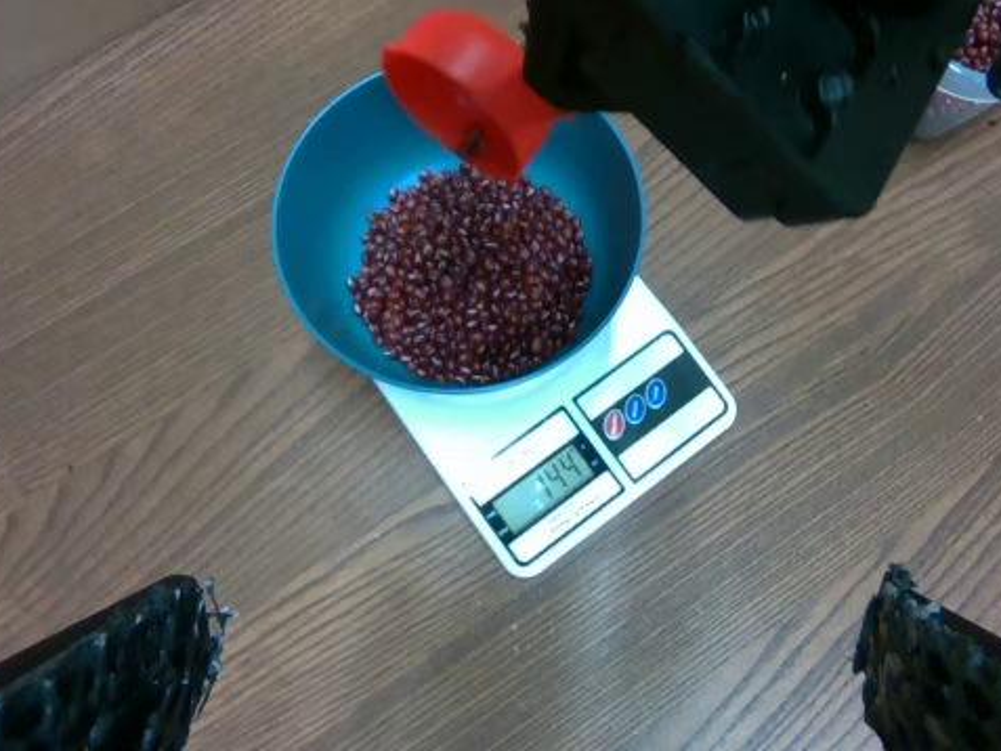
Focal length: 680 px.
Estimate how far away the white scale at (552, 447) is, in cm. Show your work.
Real size ≈ 15.1 cm
Opposite edges: (449, 486), (675, 323)
Size in the image = sqrt((675 - 449)^2 + (486 - 323)^2) = 279 px
Depth = focal length * real size / size in the image = 680 * 15.1 / 279 = 36.8 cm
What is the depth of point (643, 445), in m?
0.364
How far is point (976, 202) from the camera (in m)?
0.421
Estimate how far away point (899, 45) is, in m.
0.100
